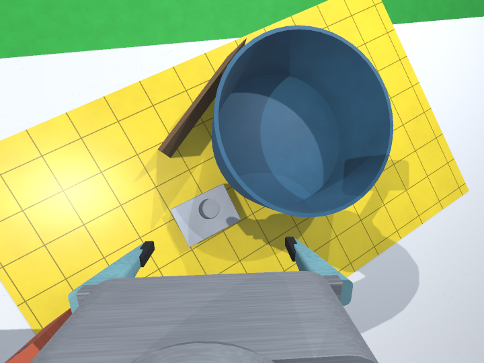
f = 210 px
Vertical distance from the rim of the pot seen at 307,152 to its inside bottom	83 mm
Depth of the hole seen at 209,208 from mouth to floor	7 mm
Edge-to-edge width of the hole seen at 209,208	25 mm
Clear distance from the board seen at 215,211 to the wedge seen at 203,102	57 mm
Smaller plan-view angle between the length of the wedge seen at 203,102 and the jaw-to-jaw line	54 degrees
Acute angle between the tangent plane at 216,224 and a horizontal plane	0 degrees
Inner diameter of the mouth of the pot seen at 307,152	179 mm
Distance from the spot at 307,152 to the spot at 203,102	154 mm
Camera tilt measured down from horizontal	80 degrees
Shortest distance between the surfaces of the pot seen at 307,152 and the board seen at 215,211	6 mm
